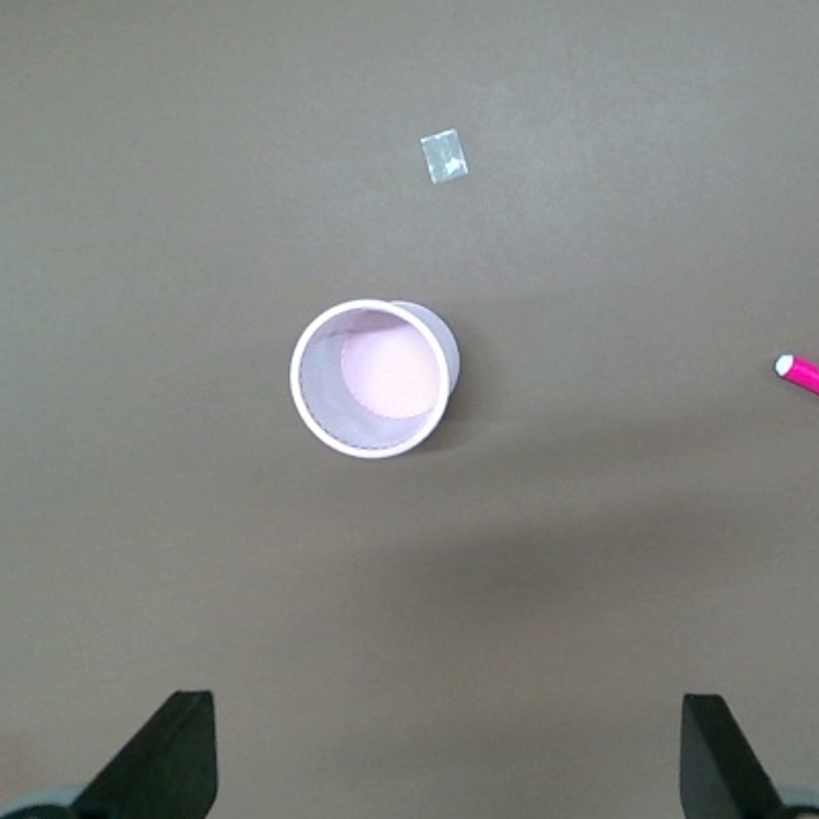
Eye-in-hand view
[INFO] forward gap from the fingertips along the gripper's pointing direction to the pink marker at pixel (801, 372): 14.2 in
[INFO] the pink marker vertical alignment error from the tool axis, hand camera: Up: 2.3 in
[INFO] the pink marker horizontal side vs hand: Right
